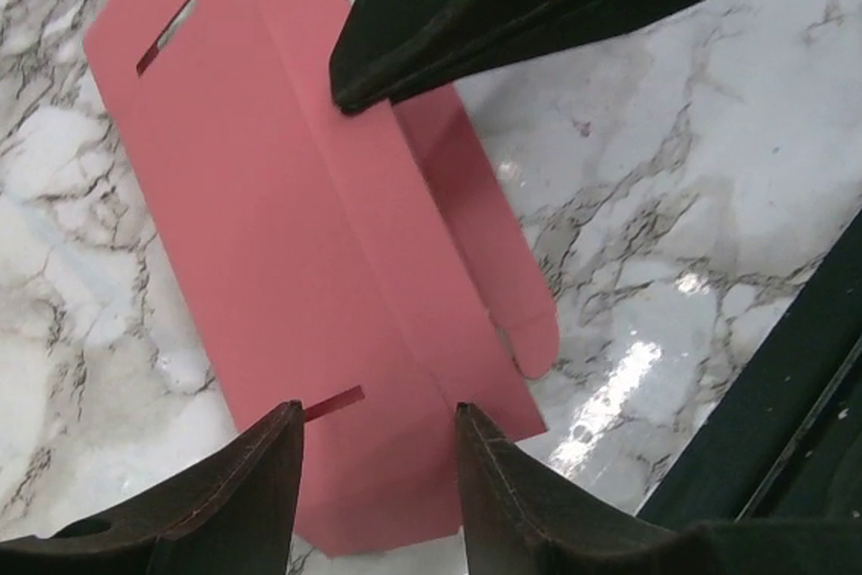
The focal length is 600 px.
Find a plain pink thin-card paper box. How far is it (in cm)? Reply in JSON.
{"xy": [357, 269], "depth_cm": 14.6}
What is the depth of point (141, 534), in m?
0.071
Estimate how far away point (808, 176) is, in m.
0.244
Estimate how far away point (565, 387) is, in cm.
22.0
